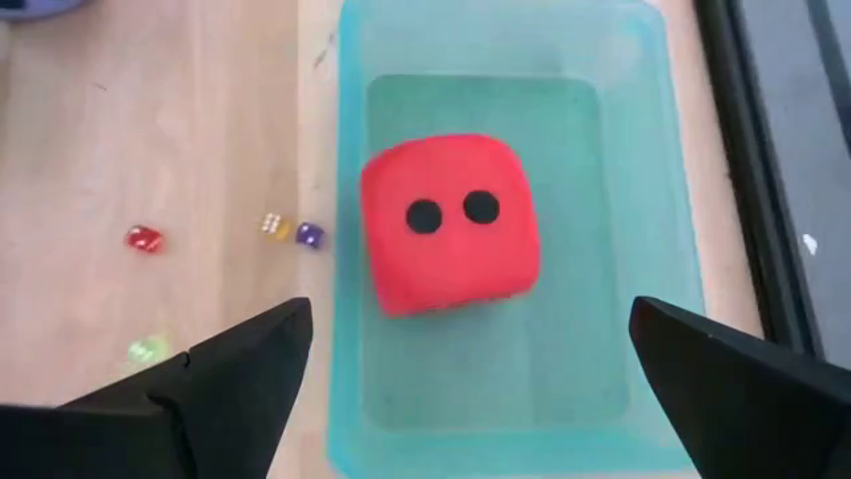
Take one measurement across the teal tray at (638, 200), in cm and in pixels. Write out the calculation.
Real span: about 24.2 cm
Edge pixels: (337, 239), (694, 239)
Apparent span = 694 - 337 = 357 px
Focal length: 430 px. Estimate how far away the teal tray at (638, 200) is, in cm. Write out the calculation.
Depth = focal length * real span / apparent span = 430 * 24.2 / 357 = 29.1 cm
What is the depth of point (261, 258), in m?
0.271
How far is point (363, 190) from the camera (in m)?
0.198
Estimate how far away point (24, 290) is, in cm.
25.7
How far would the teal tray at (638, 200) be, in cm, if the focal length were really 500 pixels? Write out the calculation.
Depth = focal length * real span / apparent span = 500 * 24.2 / 357 = 33.9 cm
